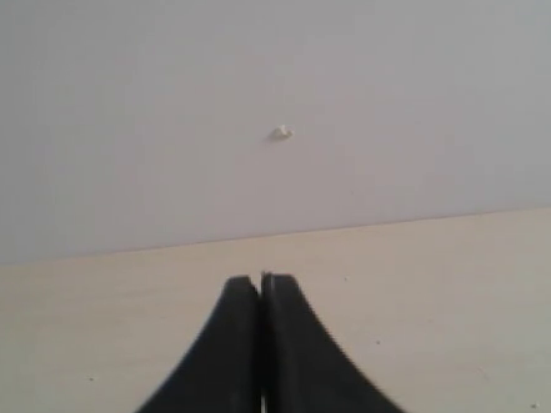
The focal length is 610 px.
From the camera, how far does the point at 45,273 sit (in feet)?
2.19

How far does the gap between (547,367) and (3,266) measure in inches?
21.65

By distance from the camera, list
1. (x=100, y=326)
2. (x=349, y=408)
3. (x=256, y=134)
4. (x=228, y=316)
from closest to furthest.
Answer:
(x=349, y=408) → (x=228, y=316) → (x=100, y=326) → (x=256, y=134)

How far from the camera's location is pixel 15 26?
0.57 metres

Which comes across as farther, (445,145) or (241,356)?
(445,145)

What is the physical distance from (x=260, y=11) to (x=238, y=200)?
213 mm

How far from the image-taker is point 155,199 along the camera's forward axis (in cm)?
68.3

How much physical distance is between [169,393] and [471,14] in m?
0.66

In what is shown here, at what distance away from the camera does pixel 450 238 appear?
28.32 inches

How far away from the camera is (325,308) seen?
23.05 inches

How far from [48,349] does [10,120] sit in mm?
235

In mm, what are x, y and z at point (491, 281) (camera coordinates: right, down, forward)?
(212, 73, 627)

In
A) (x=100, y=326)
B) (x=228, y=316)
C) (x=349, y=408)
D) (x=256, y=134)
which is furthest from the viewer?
(x=256, y=134)

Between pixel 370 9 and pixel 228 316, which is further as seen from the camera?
pixel 370 9

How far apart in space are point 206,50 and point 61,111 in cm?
16.2

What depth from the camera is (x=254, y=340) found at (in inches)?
3.68

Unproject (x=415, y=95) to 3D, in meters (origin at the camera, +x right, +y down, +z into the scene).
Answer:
(0.156, -0.125, 0.688)

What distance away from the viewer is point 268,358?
0.322 ft

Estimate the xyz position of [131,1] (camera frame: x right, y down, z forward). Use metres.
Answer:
(-0.140, -0.200, 0.585)

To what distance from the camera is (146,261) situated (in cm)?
68.9

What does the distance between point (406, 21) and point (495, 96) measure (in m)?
0.14

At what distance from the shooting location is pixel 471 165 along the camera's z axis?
742 mm
